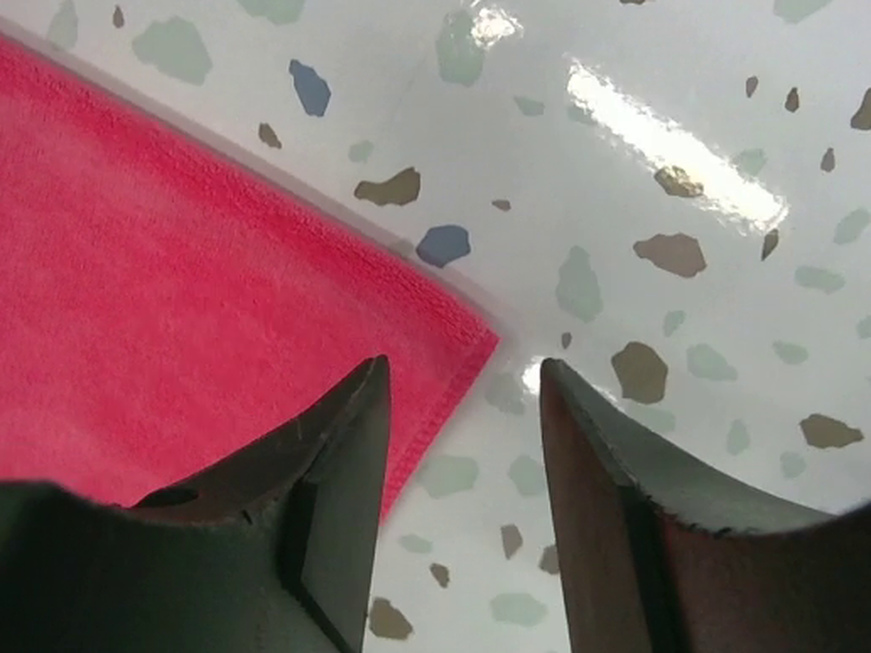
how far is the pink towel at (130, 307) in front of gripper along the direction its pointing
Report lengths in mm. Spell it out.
forty-two millimetres

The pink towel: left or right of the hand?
left

